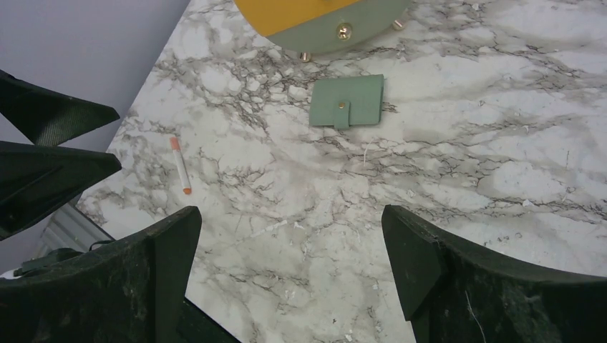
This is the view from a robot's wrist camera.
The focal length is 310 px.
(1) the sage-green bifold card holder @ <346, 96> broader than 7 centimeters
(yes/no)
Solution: Yes
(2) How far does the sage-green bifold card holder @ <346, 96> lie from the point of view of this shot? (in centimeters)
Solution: 45.6 centimeters
